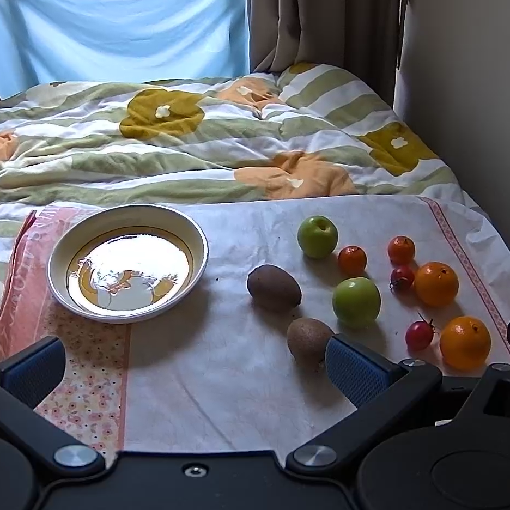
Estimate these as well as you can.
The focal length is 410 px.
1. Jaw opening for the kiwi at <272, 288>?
To fit around the kiwi at <272, 288>, the fingers should spread 2.0 inches.
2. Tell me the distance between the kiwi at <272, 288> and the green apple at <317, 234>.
The estimated distance from the green apple at <317, 234> to the kiwi at <272, 288> is 4.0 inches.
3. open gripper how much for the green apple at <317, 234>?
Measured across, the green apple at <317, 234> comes to 2.0 inches.
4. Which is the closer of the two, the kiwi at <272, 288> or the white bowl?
Comparing how far the kiwi at <272, 288> and the white bowl are from the camera, the nearer is the kiwi.
